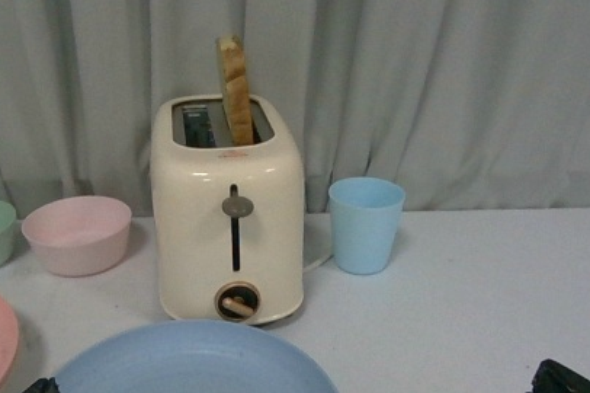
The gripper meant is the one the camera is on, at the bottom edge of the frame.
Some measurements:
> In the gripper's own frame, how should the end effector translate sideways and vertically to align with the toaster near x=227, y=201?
Left by 6 millimetres / down by 121 millimetres.
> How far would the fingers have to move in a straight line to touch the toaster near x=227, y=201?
353 millimetres.
